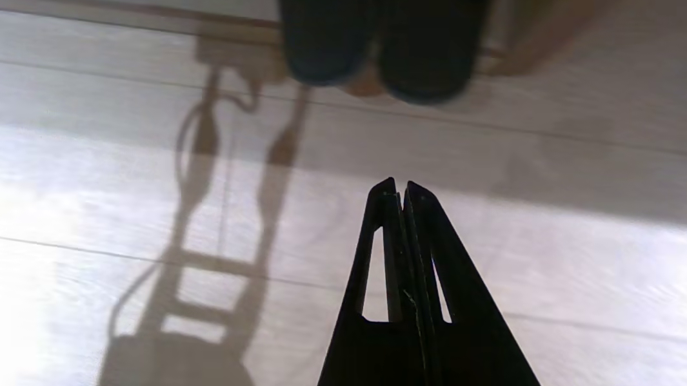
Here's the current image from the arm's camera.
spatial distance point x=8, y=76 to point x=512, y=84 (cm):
54.1
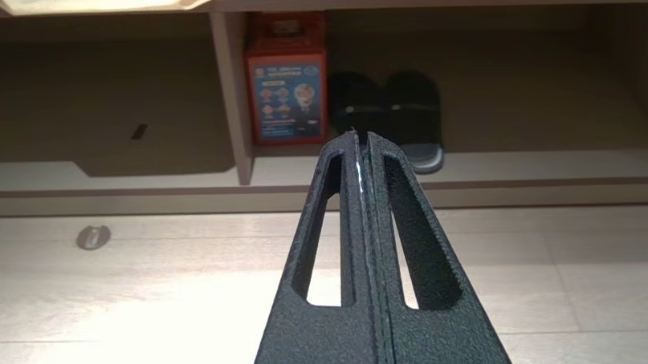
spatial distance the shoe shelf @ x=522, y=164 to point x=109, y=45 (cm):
95.1
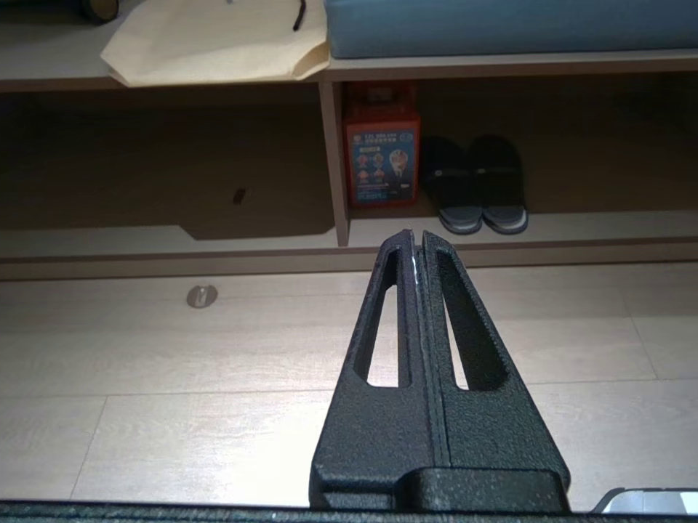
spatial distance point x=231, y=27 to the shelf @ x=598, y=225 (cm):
72.7
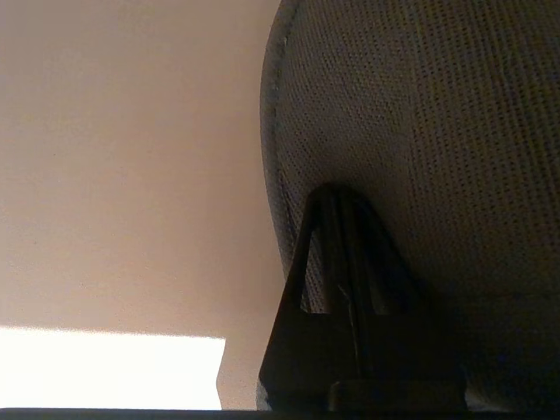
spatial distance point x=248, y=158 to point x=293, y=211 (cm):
2.0
